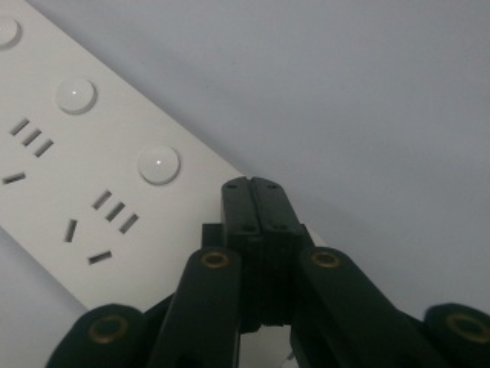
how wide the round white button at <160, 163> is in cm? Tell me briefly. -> About 1.4 cm across.
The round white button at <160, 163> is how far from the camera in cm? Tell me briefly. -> Looks like 11.6 cm.
